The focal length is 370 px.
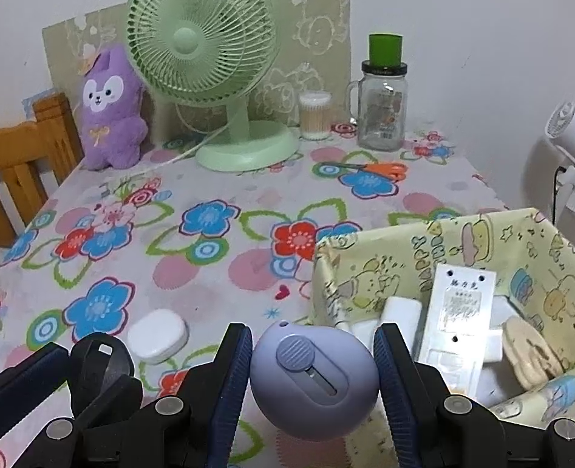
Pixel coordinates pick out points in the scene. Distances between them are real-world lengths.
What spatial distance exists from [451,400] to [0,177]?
38.60 inches

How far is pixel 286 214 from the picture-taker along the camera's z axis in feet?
1.491

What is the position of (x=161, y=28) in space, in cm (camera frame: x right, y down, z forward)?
(-16.1, -25.7, 40.0)

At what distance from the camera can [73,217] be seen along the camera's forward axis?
49.7cm

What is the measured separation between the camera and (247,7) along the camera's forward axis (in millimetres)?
386

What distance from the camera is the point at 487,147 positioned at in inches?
28.63

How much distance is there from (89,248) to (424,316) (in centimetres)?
39.8

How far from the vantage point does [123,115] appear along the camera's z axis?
57.6cm

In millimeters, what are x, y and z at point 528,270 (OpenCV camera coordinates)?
(205, 31, 270)

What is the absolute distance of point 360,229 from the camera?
419mm

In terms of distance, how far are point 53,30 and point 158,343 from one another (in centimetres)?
65.1

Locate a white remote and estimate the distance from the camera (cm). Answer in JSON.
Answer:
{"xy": [458, 322], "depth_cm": 22.2}

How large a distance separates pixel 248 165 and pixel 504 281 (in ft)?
1.281

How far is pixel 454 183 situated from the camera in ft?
1.609

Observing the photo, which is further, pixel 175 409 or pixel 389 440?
pixel 389 440

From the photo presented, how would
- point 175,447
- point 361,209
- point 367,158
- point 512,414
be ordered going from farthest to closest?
point 367,158
point 361,209
point 512,414
point 175,447

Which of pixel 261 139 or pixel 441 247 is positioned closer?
pixel 441 247

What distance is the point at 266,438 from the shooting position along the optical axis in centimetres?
23.5
